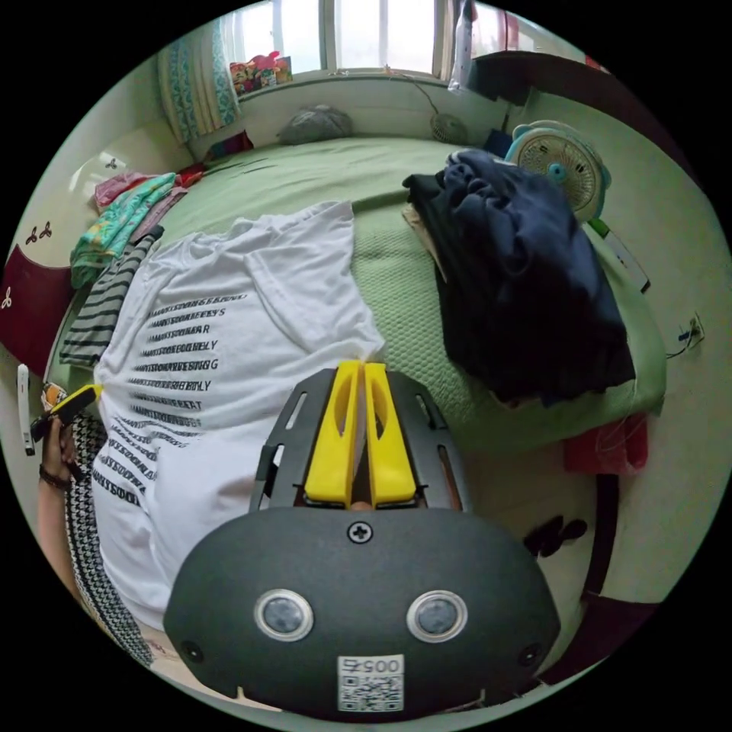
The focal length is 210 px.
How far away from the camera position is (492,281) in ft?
0.467

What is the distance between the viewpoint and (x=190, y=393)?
0.710ft

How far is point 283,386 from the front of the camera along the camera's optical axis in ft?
0.692

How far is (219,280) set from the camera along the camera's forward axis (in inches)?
11.10

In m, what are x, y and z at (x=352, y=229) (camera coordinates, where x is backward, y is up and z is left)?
(-0.297, 0.222, 0.019)

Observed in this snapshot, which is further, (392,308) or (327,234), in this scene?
(327,234)

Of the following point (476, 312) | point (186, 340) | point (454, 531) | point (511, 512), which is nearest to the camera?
point (454, 531)

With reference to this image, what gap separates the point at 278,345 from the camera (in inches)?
8.97

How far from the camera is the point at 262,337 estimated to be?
23.3cm

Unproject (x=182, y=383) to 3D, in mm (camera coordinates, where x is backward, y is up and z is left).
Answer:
(-222, -19, 242)

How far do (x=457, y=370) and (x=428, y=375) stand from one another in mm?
33

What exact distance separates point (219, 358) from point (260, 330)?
64mm

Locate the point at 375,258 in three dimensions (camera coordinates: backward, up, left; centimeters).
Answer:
(-29.0, 16.3, -1.6)

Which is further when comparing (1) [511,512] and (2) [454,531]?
(1) [511,512]

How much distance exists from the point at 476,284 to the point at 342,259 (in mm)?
184

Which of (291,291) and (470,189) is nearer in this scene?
(470,189)

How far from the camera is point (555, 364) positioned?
0.121m

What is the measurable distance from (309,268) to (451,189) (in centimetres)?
20.4

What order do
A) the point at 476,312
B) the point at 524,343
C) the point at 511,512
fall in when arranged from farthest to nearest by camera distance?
the point at 511,512 > the point at 476,312 > the point at 524,343

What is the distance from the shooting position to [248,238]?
0.294 meters

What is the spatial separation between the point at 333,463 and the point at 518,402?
0.567ft

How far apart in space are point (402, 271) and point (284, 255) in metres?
0.180

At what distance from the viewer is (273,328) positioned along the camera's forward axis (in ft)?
0.778
